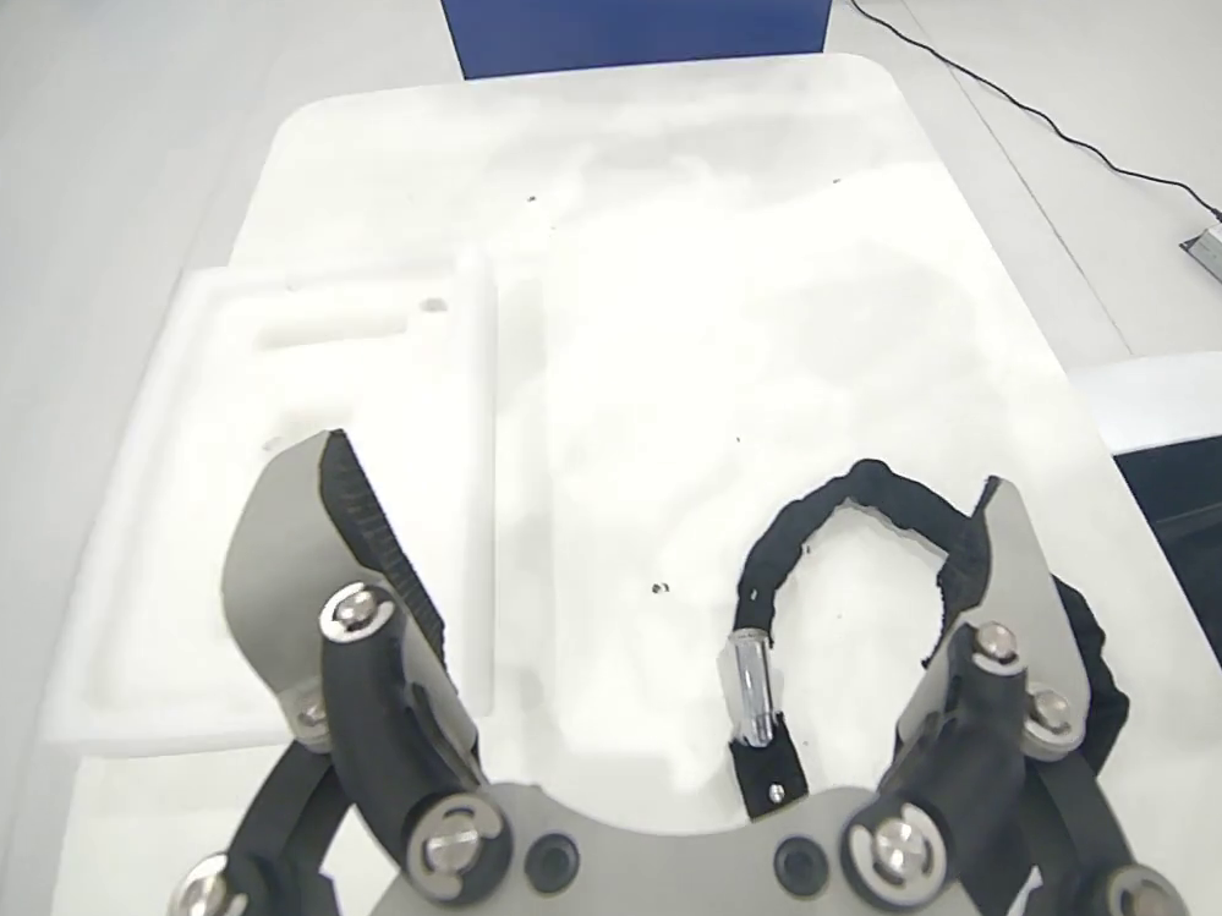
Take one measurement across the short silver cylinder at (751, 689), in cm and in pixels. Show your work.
Physical size ≈ 5.2 cm
Opposite edges: (750, 629), (752, 746)
Size in pixels = sqrt((752 - 750)^2 + (746 - 629)^2) = 117 px
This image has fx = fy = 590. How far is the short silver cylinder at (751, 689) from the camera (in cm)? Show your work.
Depth = focal length * physical size / size in pixels = 590 * 5.2 / 117 = 26.2 cm
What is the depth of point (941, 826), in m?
0.07
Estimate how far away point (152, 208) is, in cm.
136.4
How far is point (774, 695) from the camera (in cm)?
29.3
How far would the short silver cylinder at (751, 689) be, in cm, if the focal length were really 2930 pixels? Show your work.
Depth = focal length * physical size / size in pixels = 2930 * 5.2 / 117 = 130.2 cm
